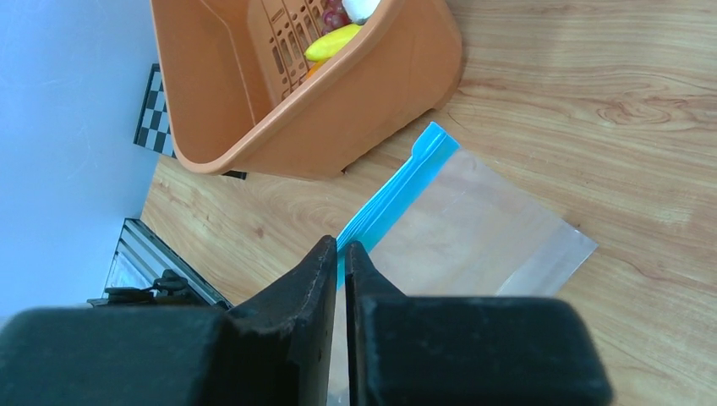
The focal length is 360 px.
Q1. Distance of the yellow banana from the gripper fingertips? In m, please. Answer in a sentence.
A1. From the fingertips, the distance to the yellow banana comes to 0.297 metres.

